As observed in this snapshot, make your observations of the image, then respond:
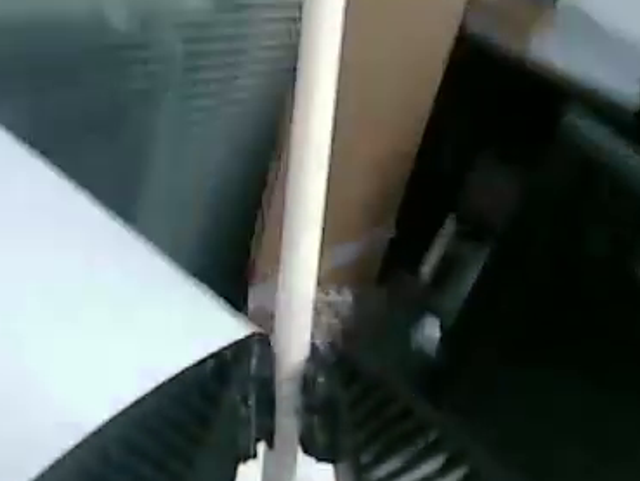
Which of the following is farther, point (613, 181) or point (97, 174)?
point (97, 174)

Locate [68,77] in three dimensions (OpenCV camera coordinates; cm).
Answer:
(-29.1, -18.9, 90.4)

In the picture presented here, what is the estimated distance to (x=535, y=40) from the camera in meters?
1.54

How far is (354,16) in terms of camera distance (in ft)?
3.77

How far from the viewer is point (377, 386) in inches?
4.79

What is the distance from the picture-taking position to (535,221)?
0.56 m

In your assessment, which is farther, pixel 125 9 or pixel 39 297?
pixel 125 9

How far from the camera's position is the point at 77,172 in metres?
0.99

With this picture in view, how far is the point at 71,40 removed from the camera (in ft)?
2.89

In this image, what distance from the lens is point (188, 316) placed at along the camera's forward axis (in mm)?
504

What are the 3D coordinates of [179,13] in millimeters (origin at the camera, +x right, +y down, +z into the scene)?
(-180, -291, 998)

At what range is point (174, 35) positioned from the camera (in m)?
1.01

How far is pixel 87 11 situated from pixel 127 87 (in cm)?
12.8

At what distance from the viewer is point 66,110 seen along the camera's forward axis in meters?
0.93

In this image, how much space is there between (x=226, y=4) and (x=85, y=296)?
2.190 ft

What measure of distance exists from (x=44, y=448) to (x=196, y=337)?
0.12 m

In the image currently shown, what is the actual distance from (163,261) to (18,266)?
0.10 m

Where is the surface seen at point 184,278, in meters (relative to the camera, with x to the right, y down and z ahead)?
(-0.092, 0.026, 0.534)

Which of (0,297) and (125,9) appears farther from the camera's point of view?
(125,9)

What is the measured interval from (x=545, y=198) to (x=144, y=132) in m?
0.66

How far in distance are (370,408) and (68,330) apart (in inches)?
14.87
